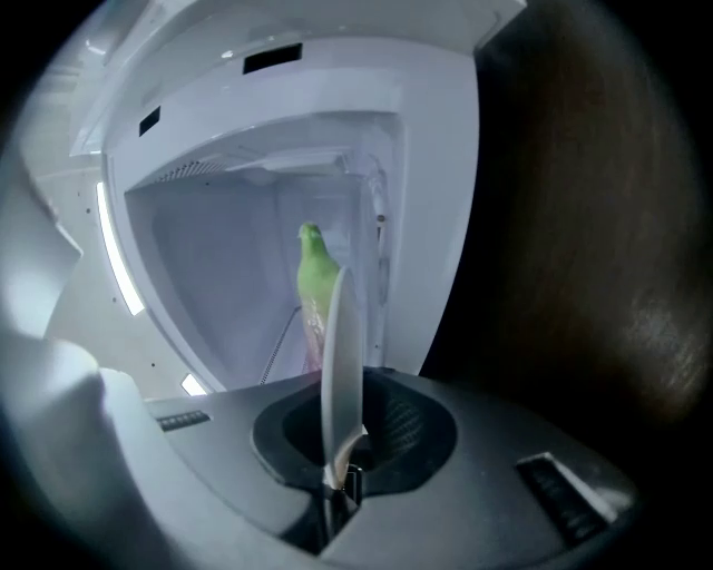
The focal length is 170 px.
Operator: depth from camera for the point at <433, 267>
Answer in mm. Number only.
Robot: 75
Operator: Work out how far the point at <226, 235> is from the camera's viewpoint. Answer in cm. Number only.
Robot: 16.6
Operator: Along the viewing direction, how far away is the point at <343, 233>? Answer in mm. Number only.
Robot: 335
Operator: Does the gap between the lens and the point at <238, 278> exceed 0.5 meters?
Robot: No.
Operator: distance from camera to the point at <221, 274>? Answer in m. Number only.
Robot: 0.160
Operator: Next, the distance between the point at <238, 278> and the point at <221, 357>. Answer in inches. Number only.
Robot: 3.9
